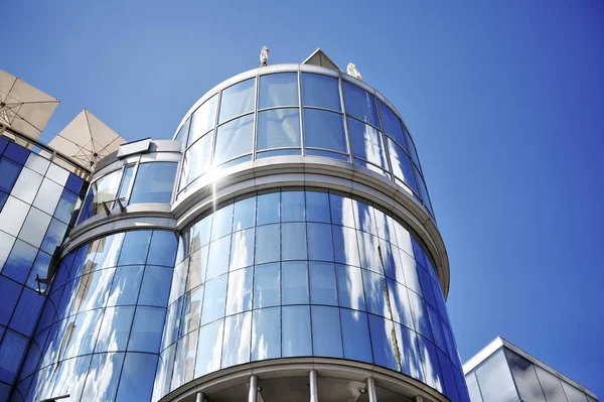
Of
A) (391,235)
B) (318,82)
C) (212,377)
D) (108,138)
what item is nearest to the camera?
(212,377)

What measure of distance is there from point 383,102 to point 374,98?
0.66 meters

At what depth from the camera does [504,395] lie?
38.6 meters

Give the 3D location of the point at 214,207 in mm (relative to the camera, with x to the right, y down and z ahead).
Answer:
(-4051, 281, 28172)

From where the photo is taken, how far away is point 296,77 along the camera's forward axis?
105ft

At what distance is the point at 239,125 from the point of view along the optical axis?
30.6 metres

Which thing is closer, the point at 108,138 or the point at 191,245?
the point at 191,245

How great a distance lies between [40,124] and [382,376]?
32.6m

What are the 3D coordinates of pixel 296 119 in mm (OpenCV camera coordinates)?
(-274, -4037, 29984)

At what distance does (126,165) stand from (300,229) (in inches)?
539

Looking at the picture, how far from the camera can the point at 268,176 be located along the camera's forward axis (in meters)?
27.7

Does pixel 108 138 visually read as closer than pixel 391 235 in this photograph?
No

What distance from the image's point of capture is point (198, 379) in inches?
864

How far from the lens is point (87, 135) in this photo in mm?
44219

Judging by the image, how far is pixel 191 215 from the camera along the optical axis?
29.1 meters

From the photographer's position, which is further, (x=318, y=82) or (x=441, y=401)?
(x=318, y=82)

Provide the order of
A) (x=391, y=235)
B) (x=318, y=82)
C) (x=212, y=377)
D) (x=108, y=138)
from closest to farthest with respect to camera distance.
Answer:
(x=212, y=377) < (x=391, y=235) < (x=318, y=82) < (x=108, y=138)

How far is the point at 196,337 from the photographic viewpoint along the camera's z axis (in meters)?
23.4

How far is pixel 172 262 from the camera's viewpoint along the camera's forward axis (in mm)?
28719

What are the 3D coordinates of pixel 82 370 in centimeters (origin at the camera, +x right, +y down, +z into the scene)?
(-907, 698, 2498)

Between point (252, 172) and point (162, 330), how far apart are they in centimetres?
802

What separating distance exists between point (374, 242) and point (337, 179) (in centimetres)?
358

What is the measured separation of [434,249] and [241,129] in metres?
11.4
